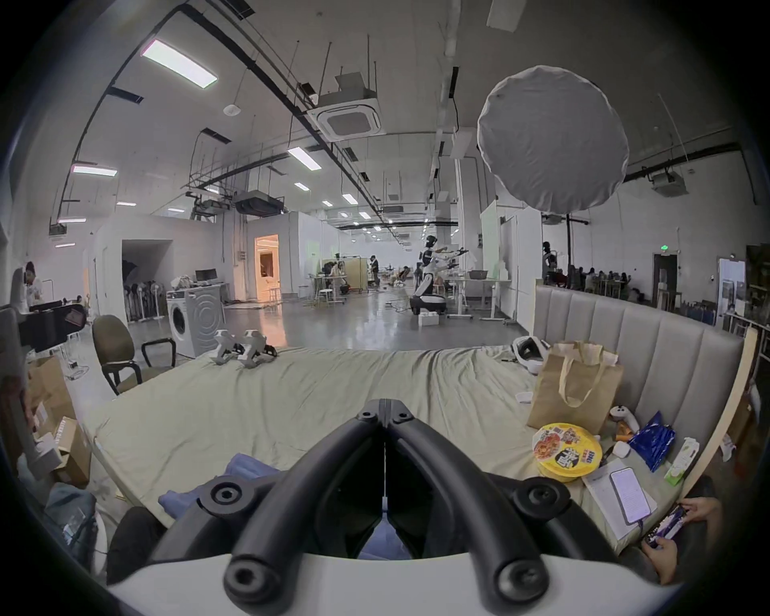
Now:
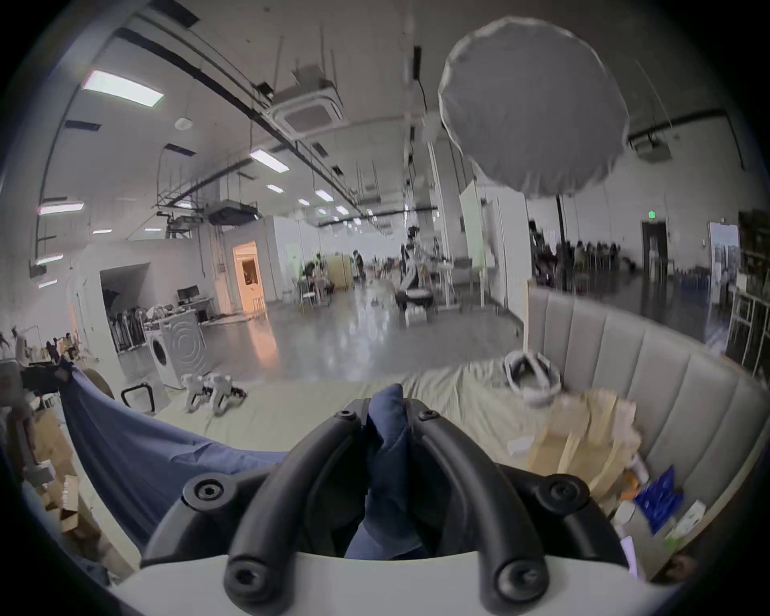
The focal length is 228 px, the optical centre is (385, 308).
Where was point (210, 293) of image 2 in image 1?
[227, 278]
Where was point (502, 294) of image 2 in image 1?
[512, 308]
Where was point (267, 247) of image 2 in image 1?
[289, 241]
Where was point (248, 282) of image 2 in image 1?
[263, 274]
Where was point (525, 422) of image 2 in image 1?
[529, 384]
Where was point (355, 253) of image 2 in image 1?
[372, 258]
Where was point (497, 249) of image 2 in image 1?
[512, 266]
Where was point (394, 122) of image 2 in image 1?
[424, 136]
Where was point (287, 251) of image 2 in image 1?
[307, 247]
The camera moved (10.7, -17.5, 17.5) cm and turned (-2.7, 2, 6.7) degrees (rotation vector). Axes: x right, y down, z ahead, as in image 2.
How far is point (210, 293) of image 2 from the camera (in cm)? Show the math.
In image 1: (227, 278)
Lens distortion: too large to triangulate
Depth by eye ≈ 607.4 cm
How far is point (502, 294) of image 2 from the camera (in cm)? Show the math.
In image 1: (512, 308)
Lens distortion: too large to triangulate
Depth by eye ≈ 342.4 cm
